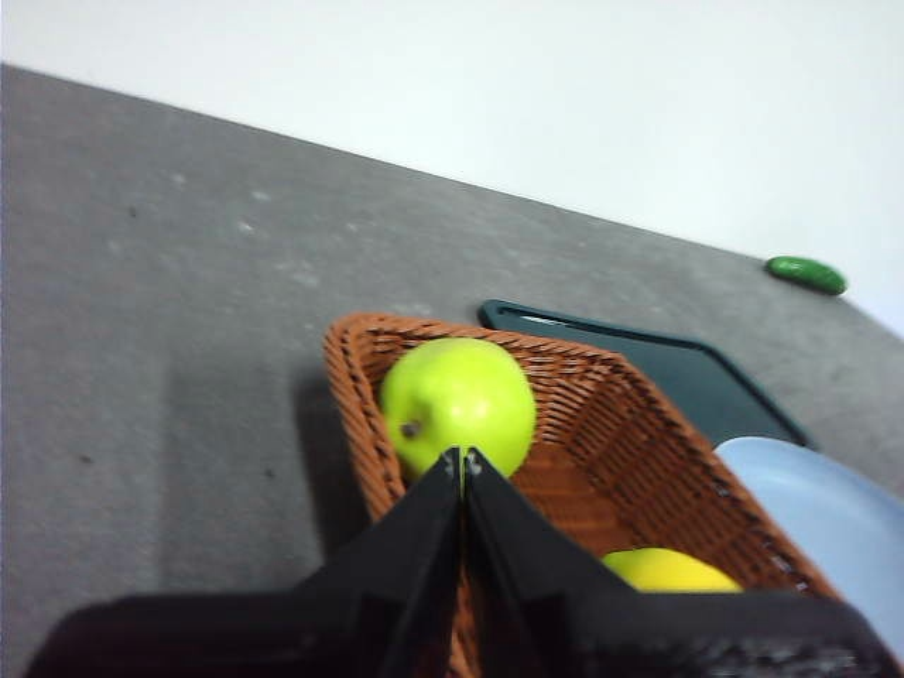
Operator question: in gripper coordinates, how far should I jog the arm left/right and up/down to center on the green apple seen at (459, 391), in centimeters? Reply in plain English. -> The in-plane displacement from the gripper axis to the green apple seen at (459, 391) amounts to 0.1 cm to the left and 4.0 cm down.
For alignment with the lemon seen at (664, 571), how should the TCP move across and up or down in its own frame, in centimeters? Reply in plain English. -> The sideways and vertical offset from the gripper's axis to the lemon seen at (664, 571) is 7.4 cm to the right and 9.1 cm down.
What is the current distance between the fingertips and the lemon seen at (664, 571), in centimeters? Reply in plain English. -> Right now, the lemon seen at (664, 571) is 14.0 cm from the gripper tips.
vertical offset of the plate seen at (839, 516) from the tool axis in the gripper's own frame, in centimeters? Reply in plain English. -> The up/down move of the end effector in its own frame that lines it up with the plate seen at (839, 516) is 20.3 cm down.
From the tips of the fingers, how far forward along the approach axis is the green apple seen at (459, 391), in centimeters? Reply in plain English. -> The approach-axis offset between the TCP and the green apple seen at (459, 391) is 12.4 cm.
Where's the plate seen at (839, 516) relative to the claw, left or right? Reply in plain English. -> The lateral correction needed for the plate seen at (839, 516) is to the right.
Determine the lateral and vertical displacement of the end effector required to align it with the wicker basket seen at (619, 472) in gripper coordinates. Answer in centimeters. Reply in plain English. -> The alignment correction needed for the wicker basket seen at (619, 472) in the gripper frame is 8.7 cm to the right and 12.2 cm down.
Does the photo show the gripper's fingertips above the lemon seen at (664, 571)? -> Yes.
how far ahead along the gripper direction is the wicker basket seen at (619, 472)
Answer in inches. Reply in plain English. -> The approach-axis offset between the TCP and the wicker basket seen at (619, 472) is 7.6 in.
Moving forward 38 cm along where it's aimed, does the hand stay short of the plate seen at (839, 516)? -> no
